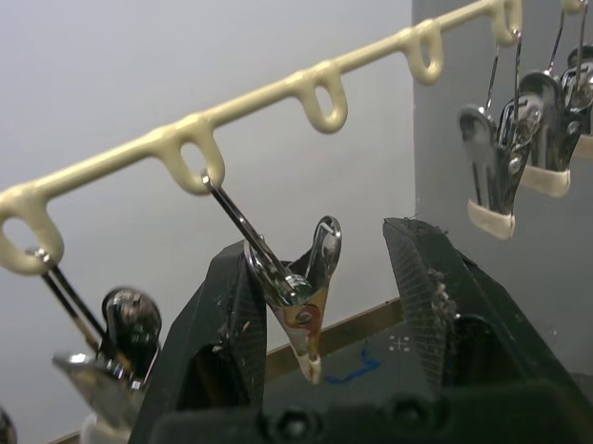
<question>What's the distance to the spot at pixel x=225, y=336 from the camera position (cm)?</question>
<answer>It's roughly 6.7 cm from the lens.</answer>
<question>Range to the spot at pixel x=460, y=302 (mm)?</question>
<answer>Around 67 mm.</answer>
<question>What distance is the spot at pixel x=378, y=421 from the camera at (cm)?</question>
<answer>I'd estimate 5.5 cm.</answer>
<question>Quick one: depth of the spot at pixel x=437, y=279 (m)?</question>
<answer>Roughly 0.072 m from the viewpoint.</answer>
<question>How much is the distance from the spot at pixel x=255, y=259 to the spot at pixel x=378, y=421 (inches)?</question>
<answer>Roughly 1.8 in.</answer>
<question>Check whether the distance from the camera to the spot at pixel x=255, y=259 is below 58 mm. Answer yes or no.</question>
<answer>No.</answer>
